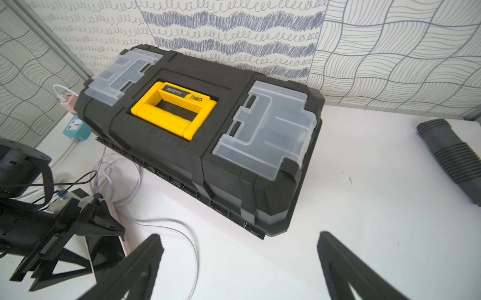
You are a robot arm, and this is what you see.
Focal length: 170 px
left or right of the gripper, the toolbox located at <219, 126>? left
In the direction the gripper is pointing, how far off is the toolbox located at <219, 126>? Still 15.0 centimeters.
